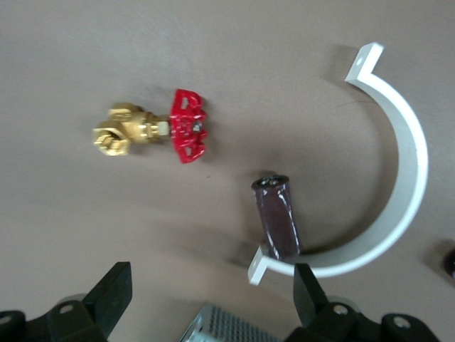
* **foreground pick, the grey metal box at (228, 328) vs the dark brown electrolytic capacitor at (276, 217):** the dark brown electrolytic capacitor
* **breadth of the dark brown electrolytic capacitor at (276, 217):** 2.4 cm
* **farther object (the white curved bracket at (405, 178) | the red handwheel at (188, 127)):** the white curved bracket
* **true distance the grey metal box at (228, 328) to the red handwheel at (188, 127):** 18.3 cm
